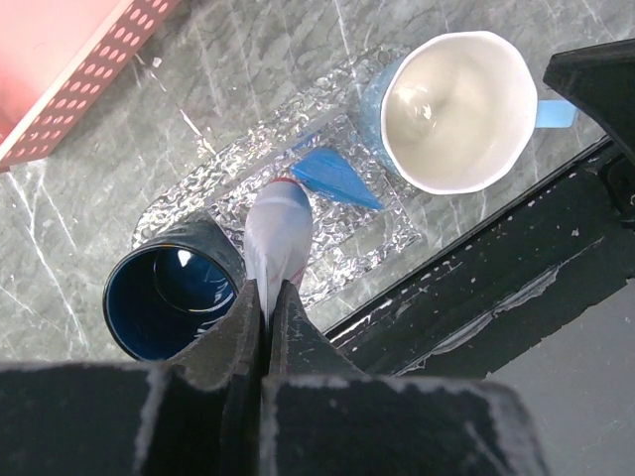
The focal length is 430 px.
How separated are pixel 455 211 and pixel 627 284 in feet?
0.549

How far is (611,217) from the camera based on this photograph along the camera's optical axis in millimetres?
367

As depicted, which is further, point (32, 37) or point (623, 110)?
point (32, 37)

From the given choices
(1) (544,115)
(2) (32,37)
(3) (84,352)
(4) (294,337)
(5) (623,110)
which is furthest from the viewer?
(3) (84,352)

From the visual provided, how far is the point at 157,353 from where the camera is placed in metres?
0.285

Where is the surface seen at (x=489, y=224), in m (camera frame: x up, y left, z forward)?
(0.011, -0.144, 0.368)

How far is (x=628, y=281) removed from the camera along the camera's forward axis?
381 millimetres

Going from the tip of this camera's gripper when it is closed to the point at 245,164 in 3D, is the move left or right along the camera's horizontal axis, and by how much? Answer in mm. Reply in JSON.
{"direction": "left", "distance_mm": 42}

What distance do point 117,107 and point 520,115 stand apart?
27.7 centimetres

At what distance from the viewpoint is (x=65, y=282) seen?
1.146ft

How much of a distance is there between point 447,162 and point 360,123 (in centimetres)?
8.5

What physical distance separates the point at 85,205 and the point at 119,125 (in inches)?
2.80

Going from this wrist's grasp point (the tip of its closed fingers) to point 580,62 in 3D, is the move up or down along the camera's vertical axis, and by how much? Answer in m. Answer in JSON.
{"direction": "up", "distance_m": 0.083}

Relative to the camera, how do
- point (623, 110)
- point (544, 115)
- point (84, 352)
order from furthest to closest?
1. point (84, 352)
2. point (544, 115)
3. point (623, 110)

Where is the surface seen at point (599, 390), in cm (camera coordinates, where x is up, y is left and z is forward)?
(-14.2, -26.2, 40.9)

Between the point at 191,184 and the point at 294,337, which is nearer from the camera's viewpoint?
the point at 294,337

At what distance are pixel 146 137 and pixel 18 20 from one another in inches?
4.72

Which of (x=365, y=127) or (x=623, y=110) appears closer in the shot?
(x=623, y=110)

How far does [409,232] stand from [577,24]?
0.198m

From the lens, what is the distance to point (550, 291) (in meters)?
0.378

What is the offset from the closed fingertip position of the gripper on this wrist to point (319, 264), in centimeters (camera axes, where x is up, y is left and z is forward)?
(-0.4, -1.6, 21.3)

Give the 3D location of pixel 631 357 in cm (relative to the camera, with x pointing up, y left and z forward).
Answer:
(-10.9, -28.5, 40.2)

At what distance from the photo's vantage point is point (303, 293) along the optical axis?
1.199 feet

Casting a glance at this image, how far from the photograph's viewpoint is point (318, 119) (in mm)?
332

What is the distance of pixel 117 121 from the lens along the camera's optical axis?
12.66 inches

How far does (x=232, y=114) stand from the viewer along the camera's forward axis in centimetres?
32.7

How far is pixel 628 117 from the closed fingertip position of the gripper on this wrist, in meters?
0.143
